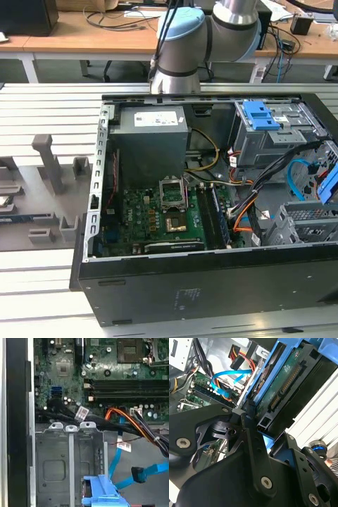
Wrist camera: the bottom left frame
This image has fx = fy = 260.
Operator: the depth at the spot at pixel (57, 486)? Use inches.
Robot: 16.8 inches
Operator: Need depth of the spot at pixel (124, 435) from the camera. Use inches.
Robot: 15.1 inches
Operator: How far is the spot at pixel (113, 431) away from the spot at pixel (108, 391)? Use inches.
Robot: 3.0 inches
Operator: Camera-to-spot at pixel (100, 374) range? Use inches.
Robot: 17.0 inches
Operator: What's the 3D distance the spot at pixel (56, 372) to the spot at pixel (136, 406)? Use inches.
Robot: 5.5 inches
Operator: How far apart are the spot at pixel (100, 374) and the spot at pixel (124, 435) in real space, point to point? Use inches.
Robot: 4.4 inches
